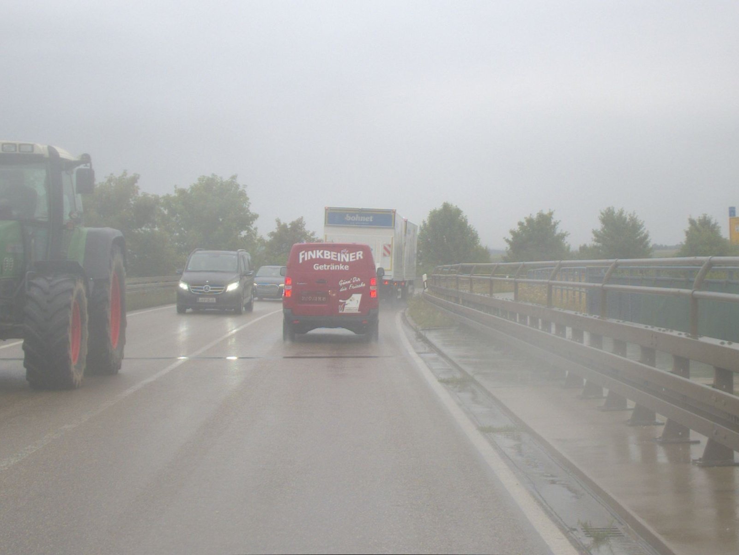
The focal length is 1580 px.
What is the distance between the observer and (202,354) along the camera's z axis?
79.5 feet

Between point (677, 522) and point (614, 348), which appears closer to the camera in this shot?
point (677, 522)

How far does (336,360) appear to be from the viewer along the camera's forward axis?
29330 millimetres

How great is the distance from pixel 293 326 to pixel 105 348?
10027 millimetres

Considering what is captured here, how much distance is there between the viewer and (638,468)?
10599 mm

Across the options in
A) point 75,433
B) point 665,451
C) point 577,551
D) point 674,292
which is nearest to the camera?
point 577,551

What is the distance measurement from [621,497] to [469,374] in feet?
32.9

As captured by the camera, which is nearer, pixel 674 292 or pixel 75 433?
pixel 75 433

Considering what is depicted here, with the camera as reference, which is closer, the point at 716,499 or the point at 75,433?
the point at 716,499

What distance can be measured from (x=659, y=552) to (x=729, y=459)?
265 centimetres

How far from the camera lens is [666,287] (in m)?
26.3

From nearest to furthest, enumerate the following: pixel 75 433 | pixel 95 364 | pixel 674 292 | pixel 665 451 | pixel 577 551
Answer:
pixel 577 551 < pixel 665 451 < pixel 75 433 < pixel 95 364 < pixel 674 292

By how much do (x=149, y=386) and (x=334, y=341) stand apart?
1127cm

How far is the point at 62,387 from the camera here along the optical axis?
18143mm

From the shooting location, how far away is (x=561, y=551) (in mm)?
7936

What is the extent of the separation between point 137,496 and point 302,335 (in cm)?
1959

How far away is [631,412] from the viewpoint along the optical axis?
1429 centimetres

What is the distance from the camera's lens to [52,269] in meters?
20.3

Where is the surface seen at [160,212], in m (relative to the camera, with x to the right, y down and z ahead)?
(-9.02, -2.77, 68.25)

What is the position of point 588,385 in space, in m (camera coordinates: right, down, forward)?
(2.39, 1.17, 17.30)

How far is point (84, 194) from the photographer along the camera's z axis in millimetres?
20368

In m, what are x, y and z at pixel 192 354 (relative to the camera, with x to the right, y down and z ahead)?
(-2.71, 1.18, 24.19)

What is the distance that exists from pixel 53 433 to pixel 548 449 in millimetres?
4103
